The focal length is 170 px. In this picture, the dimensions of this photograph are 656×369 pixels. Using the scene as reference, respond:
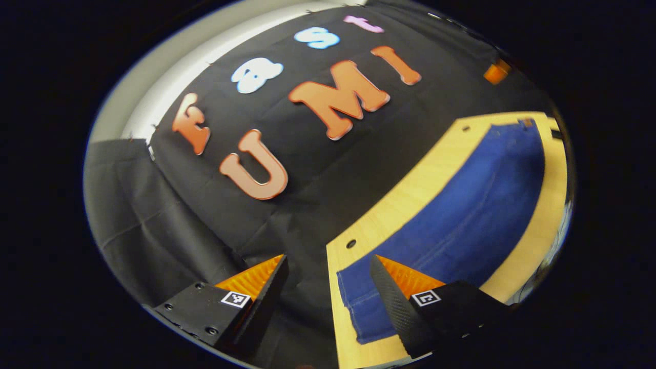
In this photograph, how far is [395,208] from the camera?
669mm

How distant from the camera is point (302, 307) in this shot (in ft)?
1.923

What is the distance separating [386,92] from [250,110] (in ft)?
1.910

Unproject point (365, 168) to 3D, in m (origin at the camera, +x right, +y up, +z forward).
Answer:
(0.154, 0.086, 0.644)

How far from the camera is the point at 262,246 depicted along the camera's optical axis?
0.680 meters

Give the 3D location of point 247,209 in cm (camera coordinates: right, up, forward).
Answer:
(-35.5, -11.5, 66.4)

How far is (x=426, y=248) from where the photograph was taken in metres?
0.412

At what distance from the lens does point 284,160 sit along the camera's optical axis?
640 mm

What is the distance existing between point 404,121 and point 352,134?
0.246 meters

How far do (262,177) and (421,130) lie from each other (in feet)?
2.390

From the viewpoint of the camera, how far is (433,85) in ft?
1.695

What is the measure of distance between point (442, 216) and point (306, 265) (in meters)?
0.619

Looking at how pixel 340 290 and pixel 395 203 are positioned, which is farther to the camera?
pixel 395 203

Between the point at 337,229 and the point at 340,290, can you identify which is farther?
the point at 337,229

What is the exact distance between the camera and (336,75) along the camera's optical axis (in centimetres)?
51.8

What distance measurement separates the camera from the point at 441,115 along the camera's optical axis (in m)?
0.566

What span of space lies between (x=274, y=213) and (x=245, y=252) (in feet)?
0.970

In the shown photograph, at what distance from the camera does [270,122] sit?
1.927 ft

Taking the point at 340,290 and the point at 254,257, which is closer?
the point at 340,290

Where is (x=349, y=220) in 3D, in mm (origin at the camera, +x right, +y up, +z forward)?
(98, -168, 717)

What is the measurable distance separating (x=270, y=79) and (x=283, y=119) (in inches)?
9.38
